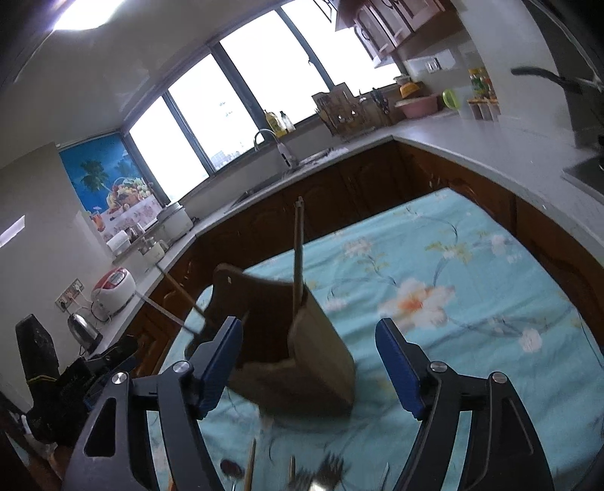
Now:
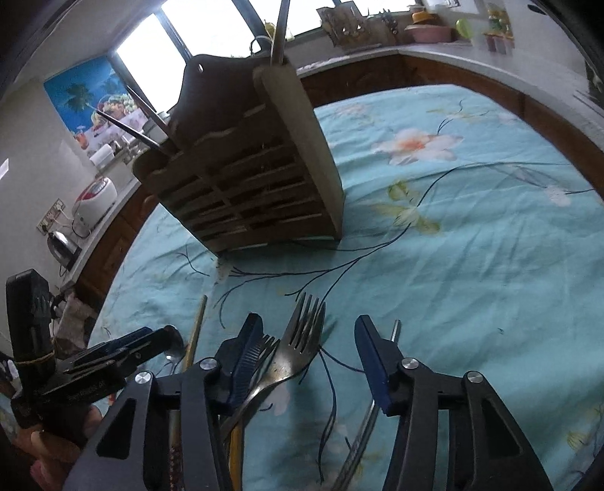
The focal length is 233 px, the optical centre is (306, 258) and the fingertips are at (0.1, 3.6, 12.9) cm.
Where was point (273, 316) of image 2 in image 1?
[308, 460]
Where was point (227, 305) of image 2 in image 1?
[274, 450]
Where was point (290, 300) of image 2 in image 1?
[320, 450]
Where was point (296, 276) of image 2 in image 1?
[323, 433]
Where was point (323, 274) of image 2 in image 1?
[341, 433]
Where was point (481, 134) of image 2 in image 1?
[472, 277]
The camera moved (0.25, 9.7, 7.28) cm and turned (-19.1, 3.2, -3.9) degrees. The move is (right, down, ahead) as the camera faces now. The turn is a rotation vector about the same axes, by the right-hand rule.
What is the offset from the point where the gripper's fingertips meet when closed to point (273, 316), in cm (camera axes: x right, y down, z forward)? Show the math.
In image 1: (308, 460)
Lens distortion: too large to triangulate
Depth by eye ≈ 15.4 cm
Right of the camera = (x - centre x) × depth / focal length = (273 - 306) × 15.4 / 233 = -2.2 cm
Down from the camera = (y - centre y) × depth / focal length = (316 - 258) × 15.4 / 233 = 3.8 cm
From the fingertips = (right, down, depth) - fingertips = (-2.2, 3.8, 15.4) - (0.1, 3.6, 12.9) = (-2.3, 0.2, 2.5) cm
Would closing now pinch that exact spot? no
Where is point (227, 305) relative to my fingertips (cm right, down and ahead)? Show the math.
In image 1: (274, 450)
Lens distortion: too large to triangulate
Depth by eye ≈ 17.6 cm
Right of the camera ≈ -6.3 cm
Down from the camera ≈ 3.8 cm
From the fingertips = (right, down, depth) - fingertips = (-6.3, 3.8, 17.6) - (0.1, 3.6, 12.9) = (-6.4, 0.2, 4.7) cm
Would closing now pinch that exact spot? no
